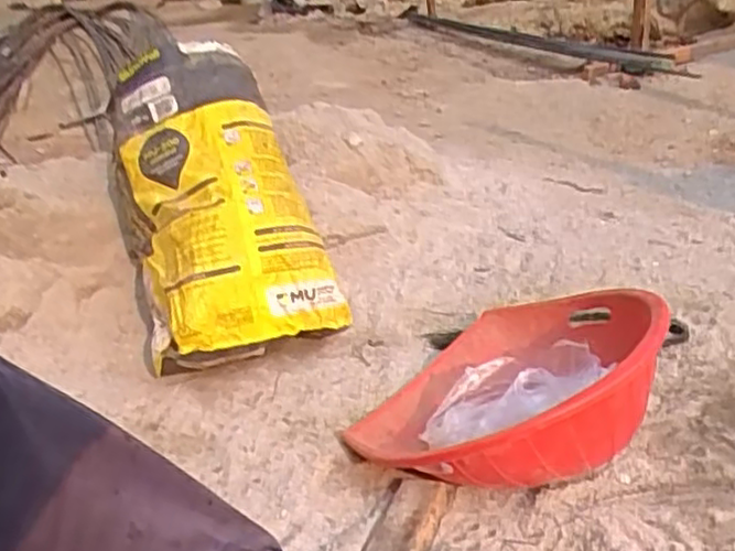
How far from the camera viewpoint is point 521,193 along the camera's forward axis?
2.01 meters

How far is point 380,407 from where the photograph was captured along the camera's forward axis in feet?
4.02

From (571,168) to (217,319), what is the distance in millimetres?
1346

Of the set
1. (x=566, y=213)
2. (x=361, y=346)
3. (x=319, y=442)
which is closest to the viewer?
(x=319, y=442)

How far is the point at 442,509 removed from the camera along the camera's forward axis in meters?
1.00

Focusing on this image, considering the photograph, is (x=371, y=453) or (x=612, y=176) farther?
(x=612, y=176)

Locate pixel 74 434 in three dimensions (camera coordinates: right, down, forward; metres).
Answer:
(-0.116, 0.063, 0.308)

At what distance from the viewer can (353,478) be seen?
1093 mm

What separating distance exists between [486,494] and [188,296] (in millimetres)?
628

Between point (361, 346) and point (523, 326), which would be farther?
point (361, 346)

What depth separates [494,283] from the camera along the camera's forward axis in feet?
5.21

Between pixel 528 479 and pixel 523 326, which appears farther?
pixel 523 326

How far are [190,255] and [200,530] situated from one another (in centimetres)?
105.2

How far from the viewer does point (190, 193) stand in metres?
1.44

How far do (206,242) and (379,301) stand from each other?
38.8 cm

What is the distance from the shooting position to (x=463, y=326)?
1.40 metres

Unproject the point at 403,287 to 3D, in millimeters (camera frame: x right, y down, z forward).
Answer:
(78, 25, 1608)

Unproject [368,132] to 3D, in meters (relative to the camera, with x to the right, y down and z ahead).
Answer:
(0.004, -0.392, 2.089)

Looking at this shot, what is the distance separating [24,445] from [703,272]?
139.2 centimetres

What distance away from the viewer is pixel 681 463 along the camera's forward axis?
3.232 feet

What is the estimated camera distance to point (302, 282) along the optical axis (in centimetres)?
136.9

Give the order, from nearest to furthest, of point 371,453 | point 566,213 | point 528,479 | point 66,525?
point 66,525
point 528,479
point 371,453
point 566,213

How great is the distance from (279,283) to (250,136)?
0.33 m
